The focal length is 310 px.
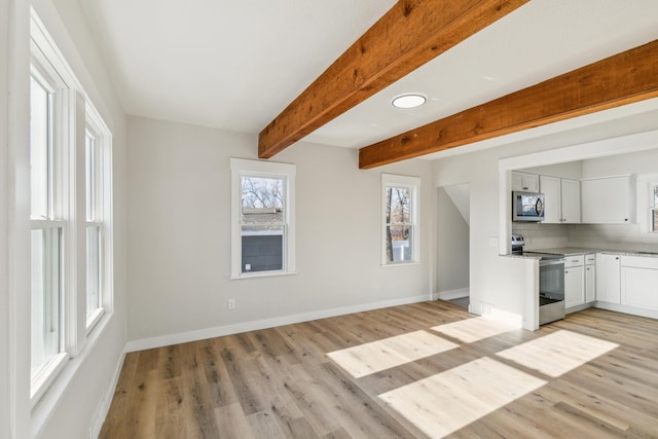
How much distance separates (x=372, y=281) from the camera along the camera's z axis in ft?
16.1

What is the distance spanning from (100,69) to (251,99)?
44.1 inches

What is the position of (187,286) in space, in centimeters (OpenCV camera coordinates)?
(-163, 77, 360)

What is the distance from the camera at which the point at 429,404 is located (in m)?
2.38

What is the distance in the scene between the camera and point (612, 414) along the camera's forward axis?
88.2 inches

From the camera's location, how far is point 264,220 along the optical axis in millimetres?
4094

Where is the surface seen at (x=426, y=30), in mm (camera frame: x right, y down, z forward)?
(441, -860, 1419)

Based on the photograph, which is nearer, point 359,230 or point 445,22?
point 445,22

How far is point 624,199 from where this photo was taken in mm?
4832

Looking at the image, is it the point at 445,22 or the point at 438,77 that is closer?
the point at 445,22

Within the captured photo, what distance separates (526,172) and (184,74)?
4.60 m

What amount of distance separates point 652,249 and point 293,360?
5619mm

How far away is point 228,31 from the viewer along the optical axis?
1.85m

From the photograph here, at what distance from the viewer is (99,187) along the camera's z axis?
94.4 inches

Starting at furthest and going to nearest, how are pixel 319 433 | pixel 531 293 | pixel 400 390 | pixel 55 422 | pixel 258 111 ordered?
pixel 531 293, pixel 258 111, pixel 400 390, pixel 319 433, pixel 55 422

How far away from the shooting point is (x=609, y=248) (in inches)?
209

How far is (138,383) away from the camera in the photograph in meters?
2.67

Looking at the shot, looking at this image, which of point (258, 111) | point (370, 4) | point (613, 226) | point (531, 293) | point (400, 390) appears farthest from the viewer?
point (613, 226)

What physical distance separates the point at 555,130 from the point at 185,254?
448cm

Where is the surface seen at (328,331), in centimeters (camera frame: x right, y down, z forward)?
(-1, 141, 392)

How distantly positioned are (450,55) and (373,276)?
3.48 m

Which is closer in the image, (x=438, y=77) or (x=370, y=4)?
(x=370, y=4)

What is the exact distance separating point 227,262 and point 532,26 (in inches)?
139
